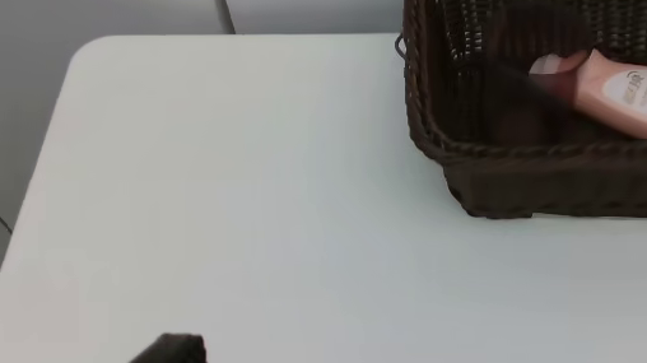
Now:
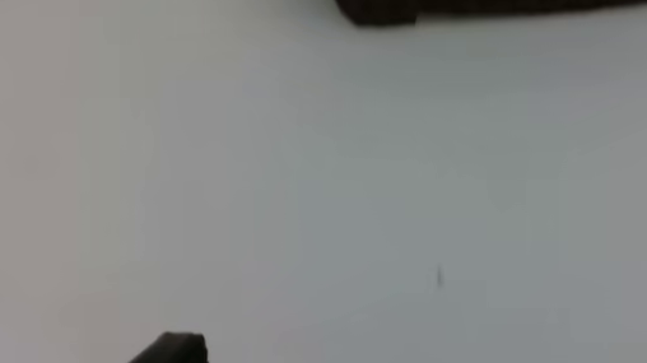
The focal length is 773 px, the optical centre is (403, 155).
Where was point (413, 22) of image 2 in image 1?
[528, 217]
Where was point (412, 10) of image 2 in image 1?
[528, 211]
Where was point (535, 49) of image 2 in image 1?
out of view
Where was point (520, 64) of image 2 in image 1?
[640, 281]
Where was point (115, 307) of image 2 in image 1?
out of view
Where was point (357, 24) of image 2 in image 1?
[470, 215]
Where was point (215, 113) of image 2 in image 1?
[325, 319]
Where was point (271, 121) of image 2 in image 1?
[380, 333]
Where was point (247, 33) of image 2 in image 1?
[361, 223]
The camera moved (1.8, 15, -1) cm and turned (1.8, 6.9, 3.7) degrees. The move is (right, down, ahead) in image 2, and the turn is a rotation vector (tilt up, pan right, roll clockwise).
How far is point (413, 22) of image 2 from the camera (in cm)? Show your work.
In image 1: (528, 217)
Lens distortion: small
With the camera's turn undone = (528, 217) rotated by (-1.8, -6.9, -3.7) degrees = (439, 235)
Parallax in y = 235 - 22 = 213 px
Pixels from centre = 235 - 155 = 80 px
Depth = (focal length * move down - pixels from centre * move ahead) / parallax = (773 * 15 - 80 * (-1)) / 213 = (11595 - (-80)) / 213 = 11675 / 213 = 54.8 cm
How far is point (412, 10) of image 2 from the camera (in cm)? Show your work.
In image 1: (528, 211)
Lens distortion: small
With the camera's turn undone = (528, 211) rotated by (-1.8, -6.9, -3.7) degrees = (438, 230)
Parallax in y = 230 - 10 = 220 px
Pixels from centre = 230 - 155 = 75 px
Depth = (focal length * move down - pixels from centre * move ahead) / parallax = (773 * 15 - 75 * (-1)) / 220 = (11595 - (-75)) / 220 = 11670 / 220 = 53.0 cm
